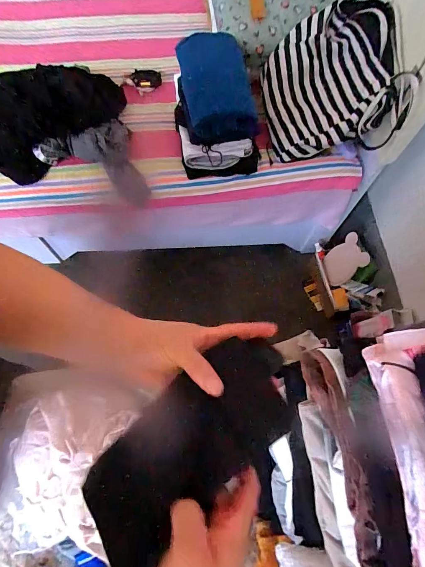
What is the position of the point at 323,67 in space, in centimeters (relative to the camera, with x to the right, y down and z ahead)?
(30.0, -58.3, 87.5)

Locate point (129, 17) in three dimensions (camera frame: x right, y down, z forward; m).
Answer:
(-0.275, -0.882, 1.070)

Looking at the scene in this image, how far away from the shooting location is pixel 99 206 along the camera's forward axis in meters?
0.893

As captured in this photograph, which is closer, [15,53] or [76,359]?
[76,359]

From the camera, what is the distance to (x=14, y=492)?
0.573 metres

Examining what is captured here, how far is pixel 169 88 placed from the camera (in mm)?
933

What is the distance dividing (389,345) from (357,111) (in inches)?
24.57

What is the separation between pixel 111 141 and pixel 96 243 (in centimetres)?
35.9

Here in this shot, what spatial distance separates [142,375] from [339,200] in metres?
0.858

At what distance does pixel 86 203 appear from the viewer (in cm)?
87.4

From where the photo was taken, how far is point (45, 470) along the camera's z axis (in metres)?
0.512

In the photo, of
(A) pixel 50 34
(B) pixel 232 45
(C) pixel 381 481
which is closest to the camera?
(C) pixel 381 481

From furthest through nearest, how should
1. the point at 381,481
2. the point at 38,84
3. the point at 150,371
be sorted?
the point at 38,84 > the point at 381,481 > the point at 150,371

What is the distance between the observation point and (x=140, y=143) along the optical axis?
0.892 m

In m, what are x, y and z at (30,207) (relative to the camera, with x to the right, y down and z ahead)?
(-0.495, -0.206, 0.856)

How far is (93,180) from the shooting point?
85.9 centimetres

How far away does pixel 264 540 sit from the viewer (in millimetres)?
539

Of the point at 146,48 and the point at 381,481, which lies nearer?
the point at 381,481

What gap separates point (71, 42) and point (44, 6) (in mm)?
261

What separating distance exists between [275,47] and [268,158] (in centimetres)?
30.0

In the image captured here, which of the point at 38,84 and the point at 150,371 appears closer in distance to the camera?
the point at 150,371

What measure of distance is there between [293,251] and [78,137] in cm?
83.4

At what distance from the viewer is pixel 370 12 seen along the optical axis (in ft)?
2.435
